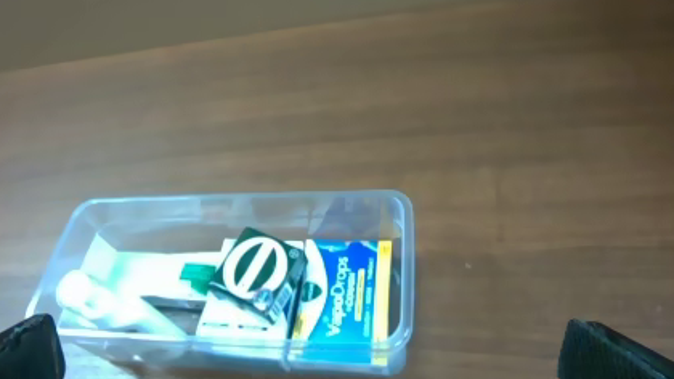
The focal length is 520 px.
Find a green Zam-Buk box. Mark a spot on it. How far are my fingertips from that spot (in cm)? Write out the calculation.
Where the fingertips would meet: at (323, 341), depth ≈ 9.5 cm
Green Zam-Buk box: at (259, 273), depth ≈ 43.5 cm
Ahead = object depth - fingertip depth = 43.5 - 9.5 = 34.0 cm
Right of the fingertips ≈ -5.4 cm
Down from the fingertips ≈ 6.8 cm
Straight-line distance = √(ahead² + right² + down²) = √(34.0² + (-5.4)² + 6.8²) = 35.1 cm
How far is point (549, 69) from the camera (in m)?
0.609
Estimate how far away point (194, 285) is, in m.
0.480
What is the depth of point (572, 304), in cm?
43.6
